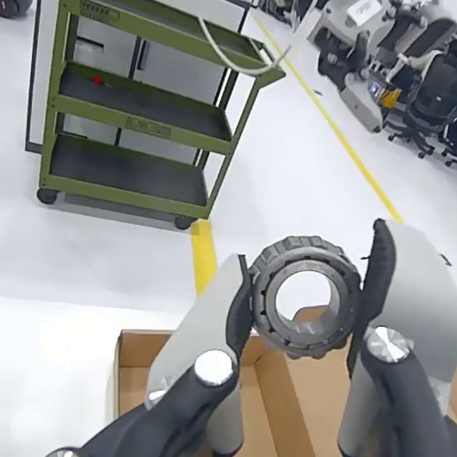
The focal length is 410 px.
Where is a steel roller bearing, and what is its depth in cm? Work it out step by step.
Location: (290, 256)
Edges: (305, 237), (305, 356)
Size in the image = 356 − 237 = 119 px
Real size ≈ 3.5 cm
Distance = focal length × real size / size in the image = 410 × 3.5 / 119 = 12.1 cm
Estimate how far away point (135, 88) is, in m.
1.527
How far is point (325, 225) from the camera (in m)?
2.173
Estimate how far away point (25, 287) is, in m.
1.242
